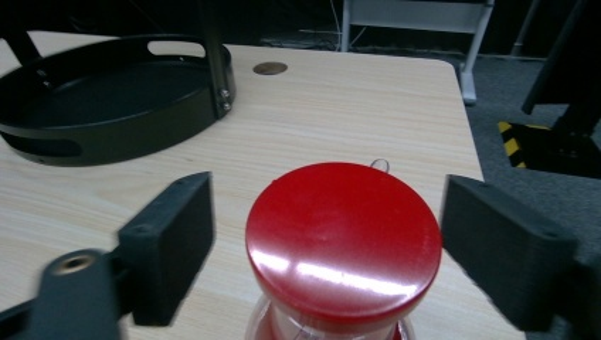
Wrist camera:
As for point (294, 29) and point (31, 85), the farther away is point (294, 29).
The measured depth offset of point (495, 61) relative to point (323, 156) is 1.741 m.
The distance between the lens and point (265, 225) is 0.068 m.
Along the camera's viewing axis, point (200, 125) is 0.311 m out.
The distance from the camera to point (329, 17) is 2.084 m.
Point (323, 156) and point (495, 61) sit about 2.267 m from each other.
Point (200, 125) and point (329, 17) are 2.052 m apart.
